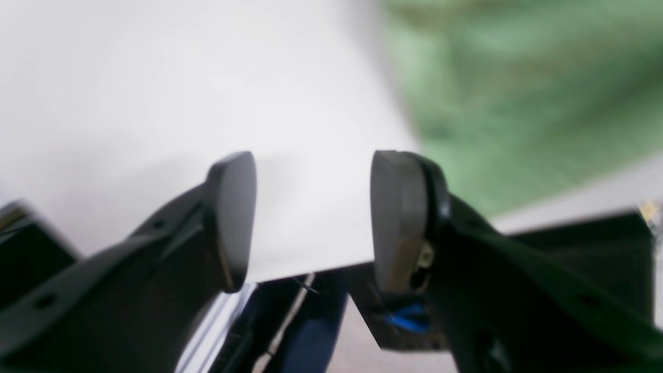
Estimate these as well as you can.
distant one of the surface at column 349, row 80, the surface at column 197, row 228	surface at column 349, row 80
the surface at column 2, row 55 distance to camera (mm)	205
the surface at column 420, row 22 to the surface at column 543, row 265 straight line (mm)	106
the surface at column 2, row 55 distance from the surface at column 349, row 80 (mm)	231
